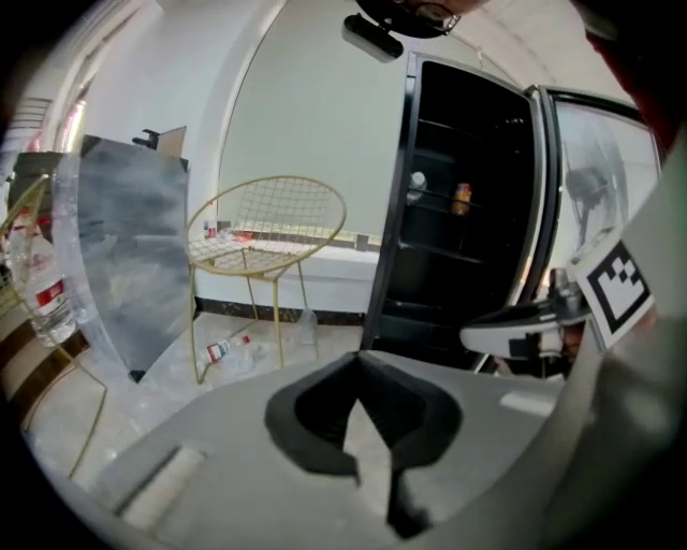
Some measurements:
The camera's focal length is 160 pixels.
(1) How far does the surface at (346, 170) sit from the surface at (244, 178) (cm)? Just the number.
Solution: 60
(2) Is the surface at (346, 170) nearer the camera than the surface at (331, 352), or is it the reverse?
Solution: surface at (331, 352)
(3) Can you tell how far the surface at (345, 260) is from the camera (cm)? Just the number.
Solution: 73
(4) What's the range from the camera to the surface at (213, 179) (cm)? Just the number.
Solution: 71
